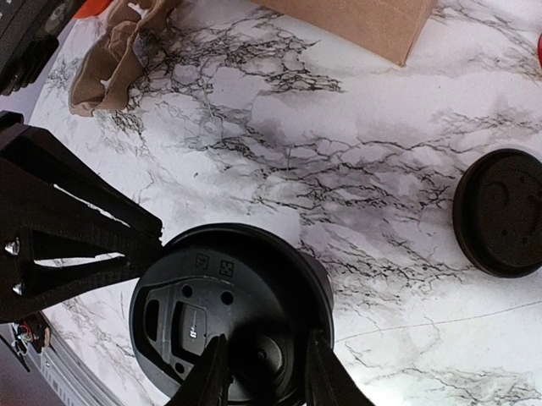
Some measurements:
To make space for a caption beside the marble, away from the black lid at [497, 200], should the image be padded on the left or right edge?
1: right 2: left
2: left
Sorting the marble and the black lid by pixel x in ascending order, which comes first, the marble or the black lid?
1: the black lid 2: the marble
2: the marble
Working up from the photo's lower edge, would the marble be met sooner than the black lid?
1: yes 2: no
2: no
If you pan a magnifier downward starting at the photo's top edge, which of the black lid or the marble does it pass over first?
1: the marble 2: the black lid
1: the marble
